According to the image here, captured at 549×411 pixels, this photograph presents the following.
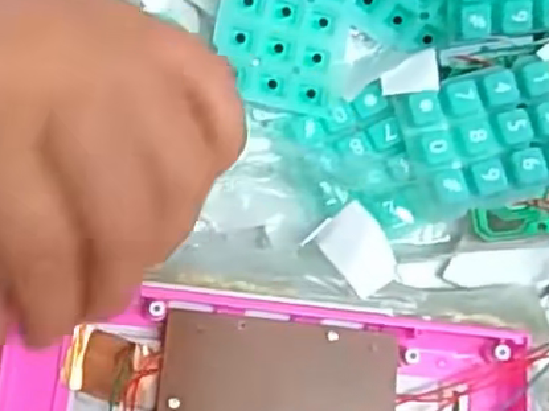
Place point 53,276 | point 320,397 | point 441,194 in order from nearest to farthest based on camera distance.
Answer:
point 53,276, point 320,397, point 441,194

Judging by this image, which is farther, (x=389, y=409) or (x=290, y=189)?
(x=290, y=189)

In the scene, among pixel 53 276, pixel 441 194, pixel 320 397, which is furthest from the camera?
pixel 441 194

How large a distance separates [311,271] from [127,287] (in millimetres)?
80

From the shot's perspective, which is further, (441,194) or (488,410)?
(441,194)

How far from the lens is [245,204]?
0.993 feet

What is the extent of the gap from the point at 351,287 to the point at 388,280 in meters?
0.01

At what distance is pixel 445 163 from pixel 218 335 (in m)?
0.10

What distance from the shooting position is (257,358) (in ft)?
0.85

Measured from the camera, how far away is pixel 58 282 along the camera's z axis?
0.20 metres

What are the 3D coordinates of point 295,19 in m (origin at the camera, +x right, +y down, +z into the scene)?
(0.008, -0.070, 0.306)

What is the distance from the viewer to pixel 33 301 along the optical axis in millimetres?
200

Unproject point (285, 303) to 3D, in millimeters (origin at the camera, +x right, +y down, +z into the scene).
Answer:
(3, 31, 262)

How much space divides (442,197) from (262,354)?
0.09 meters

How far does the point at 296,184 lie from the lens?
30.5 centimetres

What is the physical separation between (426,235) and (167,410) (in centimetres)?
11.6

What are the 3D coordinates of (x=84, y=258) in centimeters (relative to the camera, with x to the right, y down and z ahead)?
(-4.7, 1.3, 19.9)

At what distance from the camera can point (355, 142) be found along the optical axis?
0.31 metres

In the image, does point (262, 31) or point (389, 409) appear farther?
point (262, 31)

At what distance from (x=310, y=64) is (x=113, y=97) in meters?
0.13

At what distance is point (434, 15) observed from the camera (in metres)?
0.32

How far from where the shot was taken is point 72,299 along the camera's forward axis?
0.672ft

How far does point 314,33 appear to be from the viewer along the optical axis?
0.31 meters
